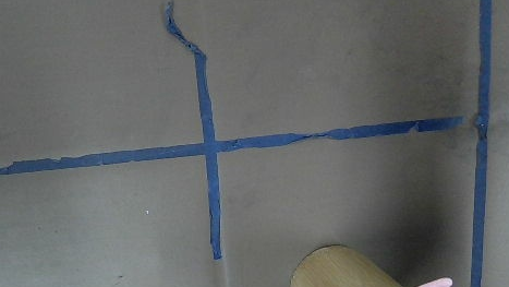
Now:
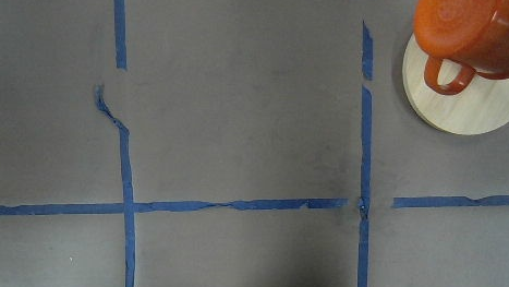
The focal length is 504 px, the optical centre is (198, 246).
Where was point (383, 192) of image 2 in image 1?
[504, 106]
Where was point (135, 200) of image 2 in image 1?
[217, 138]
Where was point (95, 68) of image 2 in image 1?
out of view
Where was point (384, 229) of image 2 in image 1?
[505, 149]
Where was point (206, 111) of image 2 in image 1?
[296, 25]
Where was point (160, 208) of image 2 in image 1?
[246, 146]
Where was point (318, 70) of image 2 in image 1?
out of view
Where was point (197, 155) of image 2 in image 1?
[287, 79]
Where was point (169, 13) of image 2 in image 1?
out of view
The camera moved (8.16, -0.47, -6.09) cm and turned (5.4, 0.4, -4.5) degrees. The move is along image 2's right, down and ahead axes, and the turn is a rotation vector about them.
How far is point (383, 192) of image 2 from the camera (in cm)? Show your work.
Match in image 1: (504, 106)
Lens distortion: small
Without the rotation = (504, 106) rotated by (-5.4, -0.4, 4.5) degrees = (501, 180)
Shift in x = 501 − 383 = 118 px
Pixels from centre = 501 − 198 = 303 px
Depth = (focal length × move right − pixels from centre × move ahead) ÷ shift = (504 × 8.16 − 303 × (-6.09)) ÷ 118 = (4112.64 − (-1845.27)) ÷ 118 = 5957.91 ÷ 118 = 50.5 cm
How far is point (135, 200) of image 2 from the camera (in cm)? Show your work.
Match in image 1: (217, 138)
Lens distortion: small
Without the rotation = (217, 138) rotated by (-5.4, -0.4, 4.5) degrees = (220, 188)
Shift in x = 220 − 135 = 85 px
Pixels from centre = 220 − 198 = 22 px
Depth = (focal length × move right − pixels from centre × move ahead) ÷ shift = (504 × 8.16 − 22 × (-6.09)) ÷ 85 = (4112.64 − (-133.98)) ÷ 85 = 4246.62 ÷ 85 = 50.0 cm
